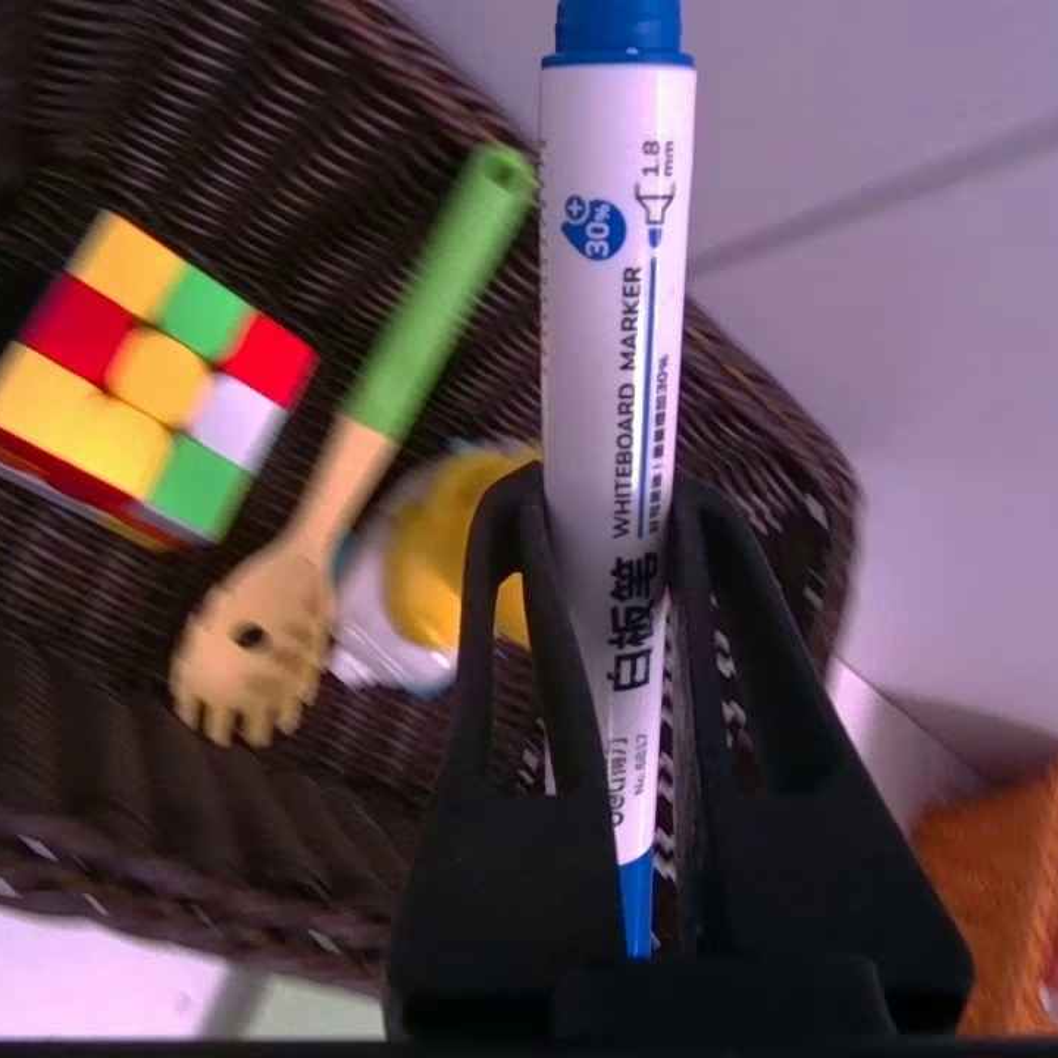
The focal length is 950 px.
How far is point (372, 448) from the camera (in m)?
0.268
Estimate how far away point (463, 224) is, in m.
0.248
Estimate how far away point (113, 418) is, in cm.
21.1
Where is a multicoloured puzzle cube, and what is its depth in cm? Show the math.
Position in the image: (137, 398)
Endpoints: (24, 326), (265, 458)
Span in the image = sqrt((265 - 24)**2 + (458 - 326)**2) = 275 px
Actual span ~ 5.9 cm
Depth = focal length * actual span / span in the image = 950 * 5.9 / 275 = 20.4 cm
